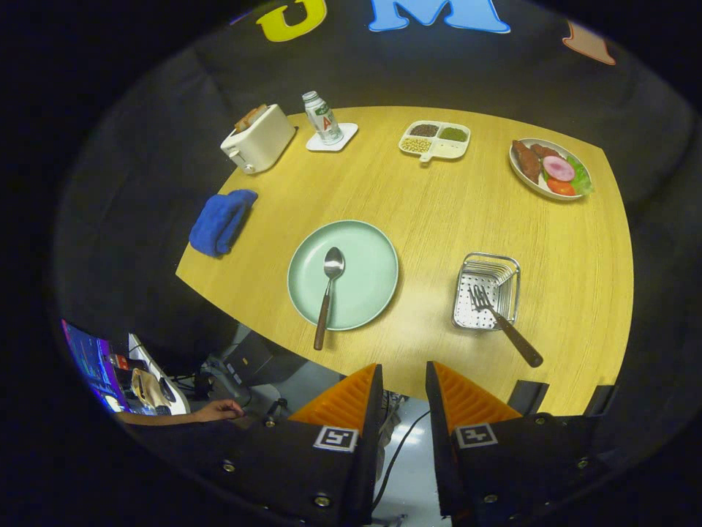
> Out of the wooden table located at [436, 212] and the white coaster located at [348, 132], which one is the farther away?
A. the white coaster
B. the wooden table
A. the white coaster
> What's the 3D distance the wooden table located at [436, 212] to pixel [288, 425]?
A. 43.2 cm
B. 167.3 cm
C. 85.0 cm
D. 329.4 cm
A. 43.2 cm
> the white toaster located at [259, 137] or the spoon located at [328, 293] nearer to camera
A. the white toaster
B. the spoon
B. the spoon
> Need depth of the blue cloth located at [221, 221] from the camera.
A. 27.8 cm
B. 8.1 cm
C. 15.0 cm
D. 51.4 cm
D. 51.4 cm
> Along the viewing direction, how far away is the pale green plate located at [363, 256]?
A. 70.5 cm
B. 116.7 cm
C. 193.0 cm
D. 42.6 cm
D. 42.6 cm
